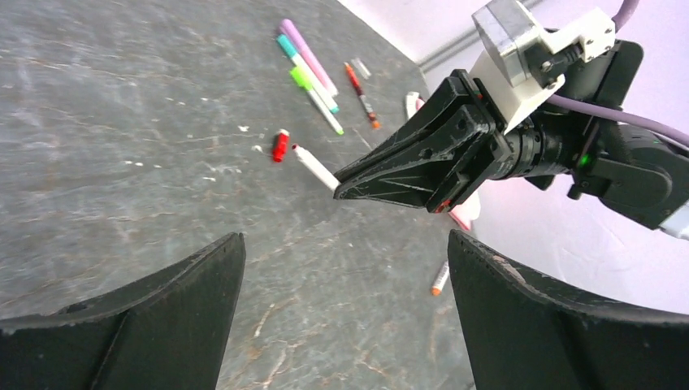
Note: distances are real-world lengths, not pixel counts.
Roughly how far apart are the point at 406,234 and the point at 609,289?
448 mm

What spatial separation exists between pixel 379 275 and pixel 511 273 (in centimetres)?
36.7

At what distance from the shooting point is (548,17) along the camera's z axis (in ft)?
2.583

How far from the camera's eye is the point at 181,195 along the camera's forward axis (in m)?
0.285

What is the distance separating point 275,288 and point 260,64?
0.265 meters

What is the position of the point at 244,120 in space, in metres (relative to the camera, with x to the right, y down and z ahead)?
(-0.111, -0.079, 0.367)

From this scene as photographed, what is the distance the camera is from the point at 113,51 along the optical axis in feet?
0.929

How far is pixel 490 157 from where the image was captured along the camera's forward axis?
0.245 metres

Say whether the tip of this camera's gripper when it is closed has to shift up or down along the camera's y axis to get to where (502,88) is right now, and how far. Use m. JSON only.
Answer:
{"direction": "up", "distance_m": 0.090}

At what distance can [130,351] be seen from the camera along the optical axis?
0.230 feet

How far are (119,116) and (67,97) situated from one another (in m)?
0.032

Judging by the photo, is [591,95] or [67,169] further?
[591,95]

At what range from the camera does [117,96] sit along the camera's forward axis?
273mm

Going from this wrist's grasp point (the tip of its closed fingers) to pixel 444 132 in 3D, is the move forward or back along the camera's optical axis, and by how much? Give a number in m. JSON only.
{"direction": "forward", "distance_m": 0.097}

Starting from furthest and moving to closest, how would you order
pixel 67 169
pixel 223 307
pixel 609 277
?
pixel 609 277 > pixel 67 169 > pixel 223 307

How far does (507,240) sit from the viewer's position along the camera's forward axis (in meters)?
0.791

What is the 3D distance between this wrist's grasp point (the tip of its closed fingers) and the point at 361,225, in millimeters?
314

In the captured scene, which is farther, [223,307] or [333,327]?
[333,327]

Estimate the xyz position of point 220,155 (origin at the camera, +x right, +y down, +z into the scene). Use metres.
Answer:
(-0.121, -0.038, 0.329)

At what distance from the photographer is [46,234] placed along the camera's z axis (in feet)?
0.689

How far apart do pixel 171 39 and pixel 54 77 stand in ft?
0.383

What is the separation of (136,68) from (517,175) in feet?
1.094

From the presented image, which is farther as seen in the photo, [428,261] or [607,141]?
[428,261]

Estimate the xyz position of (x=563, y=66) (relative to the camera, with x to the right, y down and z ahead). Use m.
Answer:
(0.120, -0.073, 0.196)

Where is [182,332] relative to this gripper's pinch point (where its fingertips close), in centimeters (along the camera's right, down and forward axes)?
(-4.2, 1.7, -5.7)

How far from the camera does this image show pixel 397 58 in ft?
2.649

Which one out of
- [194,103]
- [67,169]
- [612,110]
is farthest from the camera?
[194,103]
